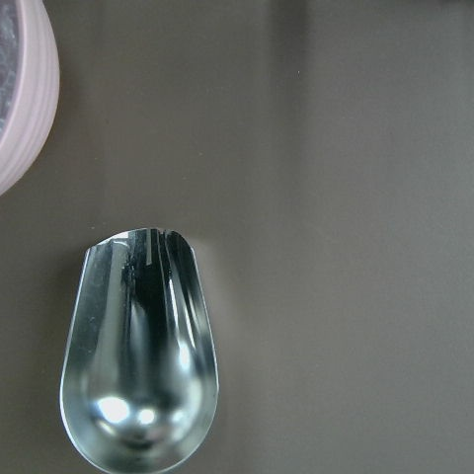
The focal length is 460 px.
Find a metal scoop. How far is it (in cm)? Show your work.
Pixel: (140, 382)
Endpoints: (66, 351), (213, 351)
Size in the image = 213 - 66 = 147 px
Physical size ≈ 9.1 cm
Depth = focal length × physical size / size in the image = 460 × 9.1 / 147 = 28.5 cm
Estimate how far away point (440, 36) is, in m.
0.286
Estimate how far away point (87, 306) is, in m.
0.286
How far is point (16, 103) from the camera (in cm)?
20.9
